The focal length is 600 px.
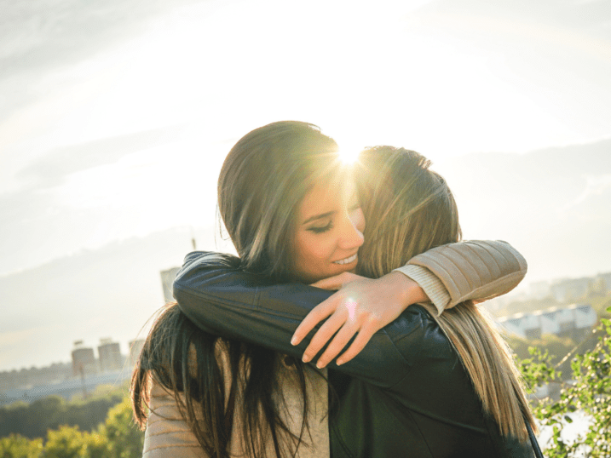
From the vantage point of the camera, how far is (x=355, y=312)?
1.18m

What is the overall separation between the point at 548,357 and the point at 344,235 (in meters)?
1.92

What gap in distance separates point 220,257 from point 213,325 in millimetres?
239

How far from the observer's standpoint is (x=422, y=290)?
51.7 inches

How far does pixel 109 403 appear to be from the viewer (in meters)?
25.0

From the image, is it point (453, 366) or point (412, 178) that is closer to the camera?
point (453, 366)

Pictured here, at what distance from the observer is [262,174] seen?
4.74 ft

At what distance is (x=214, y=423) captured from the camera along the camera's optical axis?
1.32m

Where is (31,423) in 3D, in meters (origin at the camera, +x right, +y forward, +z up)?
(-10.70, 24.19, -7.61)

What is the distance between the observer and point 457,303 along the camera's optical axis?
1.36m

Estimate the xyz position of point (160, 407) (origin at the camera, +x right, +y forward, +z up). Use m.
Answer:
(-0.31, 1.31, -0.38)

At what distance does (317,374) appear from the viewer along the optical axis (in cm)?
137

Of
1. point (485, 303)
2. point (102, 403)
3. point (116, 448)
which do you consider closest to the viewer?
point (485, 303)

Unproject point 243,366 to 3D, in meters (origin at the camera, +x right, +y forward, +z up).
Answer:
(-0.14, 1.36, -0.31)

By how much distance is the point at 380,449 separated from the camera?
4.11 ft

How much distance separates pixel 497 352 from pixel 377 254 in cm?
40

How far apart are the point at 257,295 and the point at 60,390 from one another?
114 feet

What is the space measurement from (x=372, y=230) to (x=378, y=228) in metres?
0.02

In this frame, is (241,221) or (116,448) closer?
(241,221)

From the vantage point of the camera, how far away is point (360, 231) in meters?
1.65

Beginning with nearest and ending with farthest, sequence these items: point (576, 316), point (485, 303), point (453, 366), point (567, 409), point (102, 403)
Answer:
1. point (453, 366)
2. point (485, 303)
3. point (567, 409)
4. point (576, 316)
5. point (102, 403)

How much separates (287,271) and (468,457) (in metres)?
0.60

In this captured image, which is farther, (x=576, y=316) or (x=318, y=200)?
(x=576, y=316)
